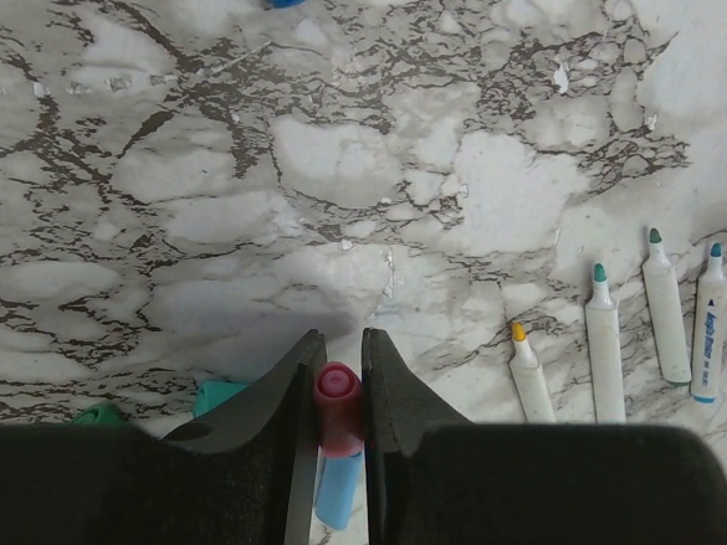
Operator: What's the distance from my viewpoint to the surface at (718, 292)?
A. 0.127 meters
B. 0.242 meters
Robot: B.
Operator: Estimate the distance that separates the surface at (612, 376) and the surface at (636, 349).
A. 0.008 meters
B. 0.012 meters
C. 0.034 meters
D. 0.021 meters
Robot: C.
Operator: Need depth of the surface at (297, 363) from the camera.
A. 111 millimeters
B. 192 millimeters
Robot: A.
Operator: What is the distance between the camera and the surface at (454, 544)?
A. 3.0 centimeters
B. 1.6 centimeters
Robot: A.
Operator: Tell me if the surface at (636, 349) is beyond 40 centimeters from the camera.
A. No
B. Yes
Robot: A.
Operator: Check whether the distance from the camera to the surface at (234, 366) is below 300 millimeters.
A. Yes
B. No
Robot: A.
